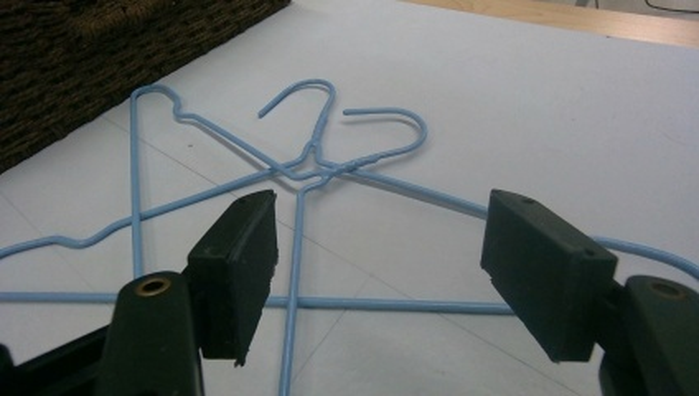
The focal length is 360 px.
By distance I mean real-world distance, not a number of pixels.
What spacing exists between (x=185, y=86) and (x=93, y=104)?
0.076 m

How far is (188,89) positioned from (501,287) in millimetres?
320

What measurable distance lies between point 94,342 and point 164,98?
306 mm

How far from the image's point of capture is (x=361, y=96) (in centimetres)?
28.8

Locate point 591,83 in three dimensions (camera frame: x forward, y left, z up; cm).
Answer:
(26.6, -18.2, 8.6)

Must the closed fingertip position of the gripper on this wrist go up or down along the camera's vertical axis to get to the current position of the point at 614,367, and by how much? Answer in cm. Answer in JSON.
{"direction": "down", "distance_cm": 2.2}

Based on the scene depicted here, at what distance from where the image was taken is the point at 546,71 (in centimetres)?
28.1

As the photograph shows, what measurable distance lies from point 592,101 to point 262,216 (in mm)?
264

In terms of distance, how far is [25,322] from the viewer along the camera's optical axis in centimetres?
19.0

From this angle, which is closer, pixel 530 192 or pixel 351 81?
pixel 530 192

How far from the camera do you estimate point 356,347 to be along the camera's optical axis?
16.3 cm

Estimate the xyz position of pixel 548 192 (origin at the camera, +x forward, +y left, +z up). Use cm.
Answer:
(20.7, -11.6, 0.4)

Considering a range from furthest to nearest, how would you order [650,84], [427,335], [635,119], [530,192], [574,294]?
[650,84] > [635,119] > [530,192] > [427,335] > [574,294]

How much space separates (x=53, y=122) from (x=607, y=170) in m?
0.402

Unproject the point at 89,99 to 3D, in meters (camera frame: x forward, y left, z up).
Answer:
(0.302, 0.220, 0.084)

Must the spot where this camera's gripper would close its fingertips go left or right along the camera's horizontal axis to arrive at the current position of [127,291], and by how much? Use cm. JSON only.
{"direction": "left", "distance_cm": 5.1}

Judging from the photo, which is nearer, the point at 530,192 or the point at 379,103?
the point at 530,192

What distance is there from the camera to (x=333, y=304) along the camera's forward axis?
176 mm

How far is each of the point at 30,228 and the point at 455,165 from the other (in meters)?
0.282

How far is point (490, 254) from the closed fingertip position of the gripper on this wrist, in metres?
0.034

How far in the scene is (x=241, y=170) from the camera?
0.249 meters

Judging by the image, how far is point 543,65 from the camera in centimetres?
28.7

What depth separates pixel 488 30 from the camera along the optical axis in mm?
332

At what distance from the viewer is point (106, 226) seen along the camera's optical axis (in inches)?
8.99

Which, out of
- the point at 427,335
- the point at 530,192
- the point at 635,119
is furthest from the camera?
the point at 635,119

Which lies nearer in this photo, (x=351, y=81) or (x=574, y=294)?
(x=574, y=294)

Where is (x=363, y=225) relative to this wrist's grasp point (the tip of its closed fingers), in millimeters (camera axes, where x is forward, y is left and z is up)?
(95, 0, -7)
